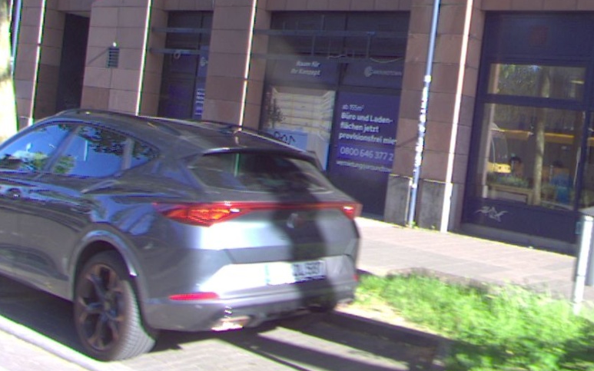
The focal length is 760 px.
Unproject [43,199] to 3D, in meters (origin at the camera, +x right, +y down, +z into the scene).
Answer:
(-1.69, 0.09, 5.69)

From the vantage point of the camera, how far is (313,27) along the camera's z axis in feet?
53.7

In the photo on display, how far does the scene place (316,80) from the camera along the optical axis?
53.5ft

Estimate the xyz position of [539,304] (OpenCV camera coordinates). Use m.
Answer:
(2.07, 1.00, 6.30)

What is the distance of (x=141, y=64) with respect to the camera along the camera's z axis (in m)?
19.6

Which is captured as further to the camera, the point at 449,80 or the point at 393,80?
the point at 393,80

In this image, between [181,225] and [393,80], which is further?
[393,80]

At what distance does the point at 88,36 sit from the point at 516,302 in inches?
788

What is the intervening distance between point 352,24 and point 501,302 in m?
9.88

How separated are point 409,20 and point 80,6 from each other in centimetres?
1188

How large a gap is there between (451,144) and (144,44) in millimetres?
9481

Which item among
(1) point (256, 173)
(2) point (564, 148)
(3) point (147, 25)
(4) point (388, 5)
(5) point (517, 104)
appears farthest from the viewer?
(3) point (147, 25)

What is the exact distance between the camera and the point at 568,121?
1689 cm

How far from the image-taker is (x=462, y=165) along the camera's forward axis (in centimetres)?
1323

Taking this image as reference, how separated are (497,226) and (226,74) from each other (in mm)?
7340

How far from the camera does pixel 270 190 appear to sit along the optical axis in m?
5.08

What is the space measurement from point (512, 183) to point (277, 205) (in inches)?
388

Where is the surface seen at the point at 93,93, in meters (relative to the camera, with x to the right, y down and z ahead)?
(-5.10, -2.30, 21.06)

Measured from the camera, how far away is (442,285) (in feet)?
23.3

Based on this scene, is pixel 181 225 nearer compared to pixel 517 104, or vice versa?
pixel 181 225

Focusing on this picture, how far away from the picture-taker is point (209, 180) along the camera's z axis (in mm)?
4949

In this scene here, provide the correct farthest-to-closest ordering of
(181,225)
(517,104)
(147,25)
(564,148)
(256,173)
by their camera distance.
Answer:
1. (147,25)
2. (564,148)
3. (517,104)
4. (256,173)
5. (181,225)

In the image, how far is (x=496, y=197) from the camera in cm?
1333
